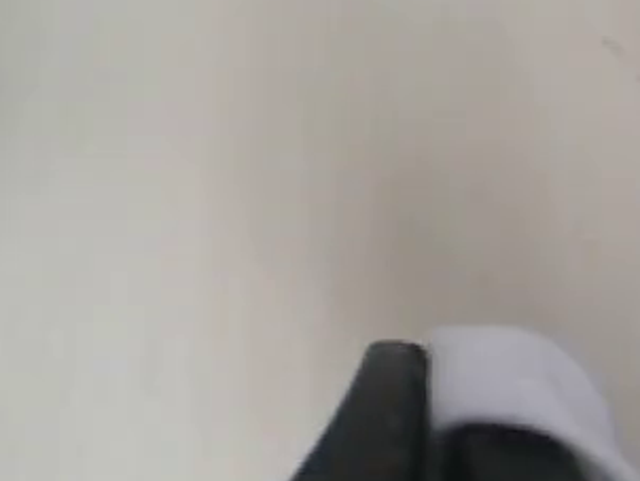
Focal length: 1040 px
Operator: Tell me the distance from the viewpoint to pixel [501, 282].
Robot: 0.434 m
Operator: Tell me the distance from the viewpoint to pixel [223, 185].
Robot: 0.461 m
Operator: Tell me the distance from the viewpoint to pixel [484, 18].
Robot: 0.519 m
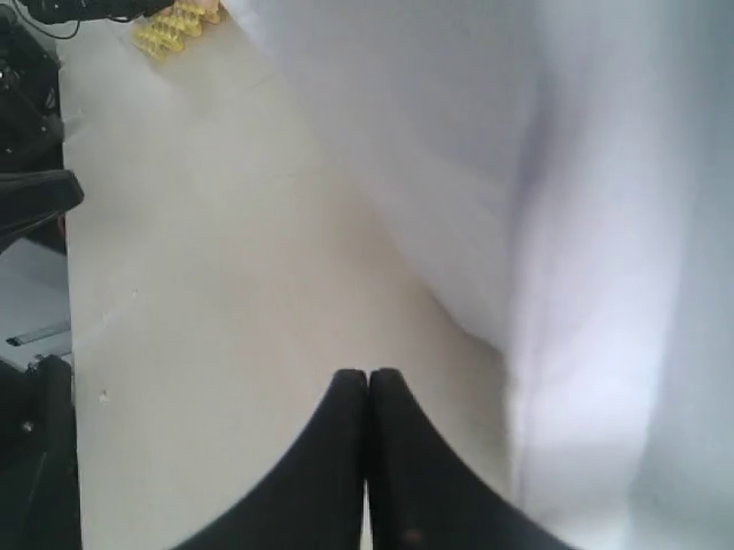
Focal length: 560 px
Operator: Tell me the distance from the viewpoint to pixel [268, 368].
Robot: 0.421 m
Operator: Tell me the distance from the viewpoint to pixel [249, 111].
Robot: 0.726 m
Operator: Tell me the distance from the viewpoint to pixel [100, 332].
Robot: 0.539 m
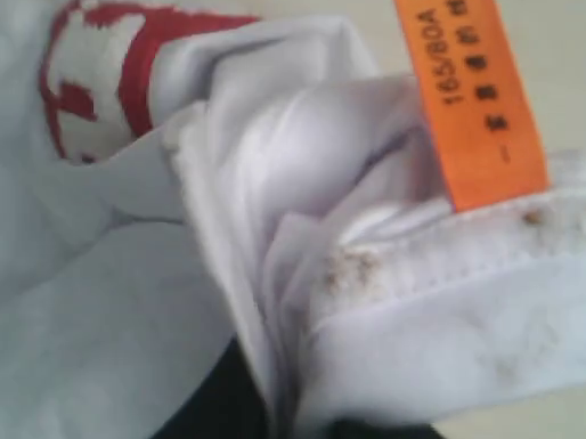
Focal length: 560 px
Operator: Tell me the distance from the viewpoint to pixel [381, 401].
Robot: 0.078 m
Operator: Tell me the distance from the viewpoint to pixel [323, 8].
Robot: 0.197 m
Operator: Tell me the distance from the viewpoint to pixel [578, 438].
Robot: 0.181 m
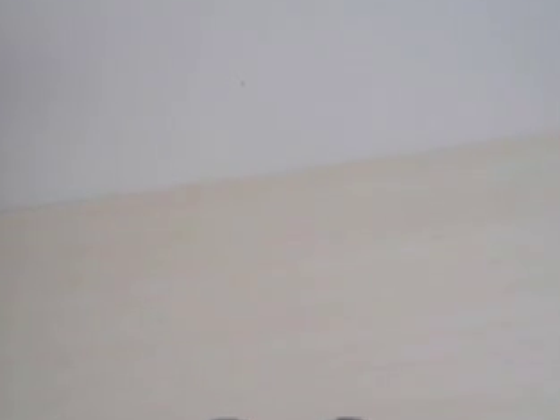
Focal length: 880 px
Operator: Tell me the distance from the viewpoint to pixel [482, 102].
Robot: 0.734 m
Operator: Tell me the distance from the viewpoint to pixel [178, 211].
Robot: 0.689 m
Operator: Tell me the distance from the viewpoint to pixel [74, 315].
Robot: 0.560 m
